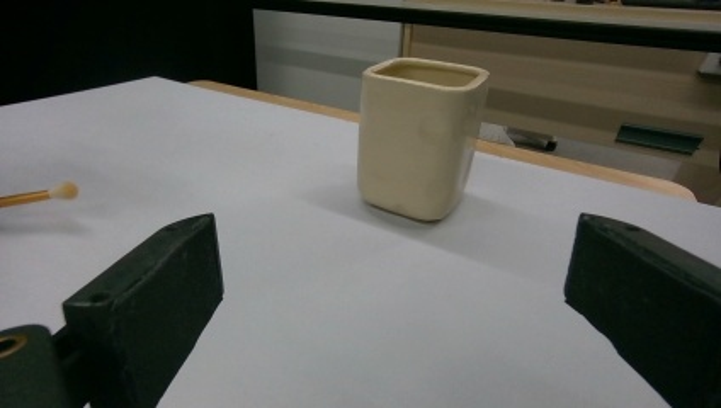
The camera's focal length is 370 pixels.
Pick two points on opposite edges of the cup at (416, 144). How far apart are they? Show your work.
Physical size ≈ 13.0 cm
Edge pixels: (407, 216), (428, 60)
Size in the image = √((428 − 407)² + (216 − 60)²) = 157 px
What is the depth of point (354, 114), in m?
0.58
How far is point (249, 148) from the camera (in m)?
0.41
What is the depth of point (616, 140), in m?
1.23
